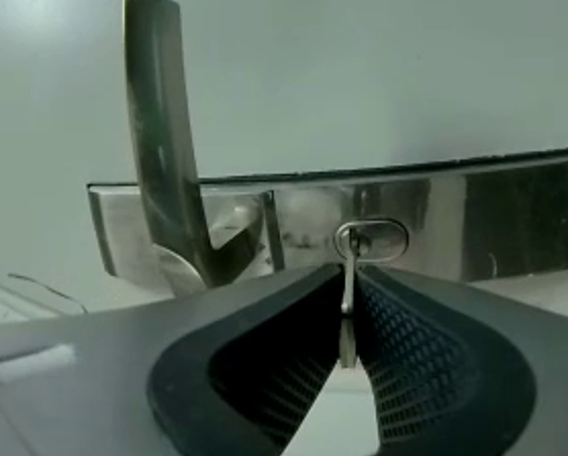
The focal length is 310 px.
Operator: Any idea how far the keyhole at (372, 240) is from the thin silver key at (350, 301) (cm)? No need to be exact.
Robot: 5 centimetres
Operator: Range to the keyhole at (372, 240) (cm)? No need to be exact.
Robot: 16 centimetres
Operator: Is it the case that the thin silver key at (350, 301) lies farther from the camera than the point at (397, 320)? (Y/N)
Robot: Y
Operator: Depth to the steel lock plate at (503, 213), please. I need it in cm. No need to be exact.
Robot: 13 centimetres
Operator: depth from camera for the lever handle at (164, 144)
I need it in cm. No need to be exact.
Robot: 12 centimetres
